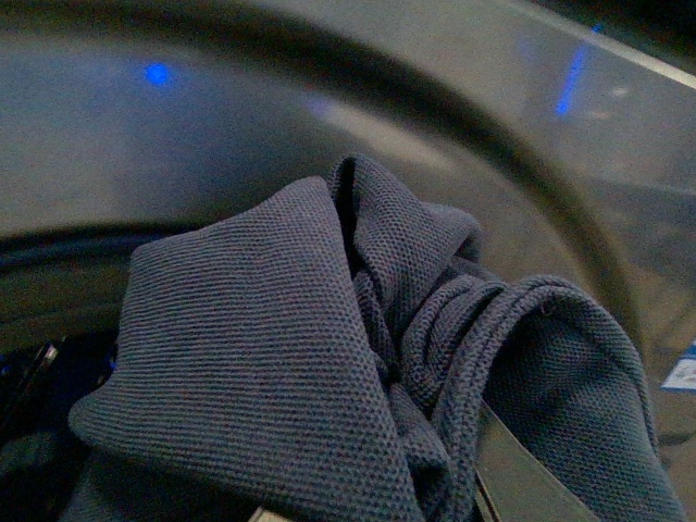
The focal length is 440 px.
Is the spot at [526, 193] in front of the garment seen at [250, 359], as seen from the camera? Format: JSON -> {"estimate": false}
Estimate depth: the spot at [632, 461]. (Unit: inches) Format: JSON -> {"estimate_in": 3.3}
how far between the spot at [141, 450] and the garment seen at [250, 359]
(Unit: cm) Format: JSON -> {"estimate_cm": 2.3}
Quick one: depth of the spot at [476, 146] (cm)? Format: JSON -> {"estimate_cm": 14.4}
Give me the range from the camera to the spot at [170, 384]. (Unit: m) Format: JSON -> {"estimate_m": 0.075}
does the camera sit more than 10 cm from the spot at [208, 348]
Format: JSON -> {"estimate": false}
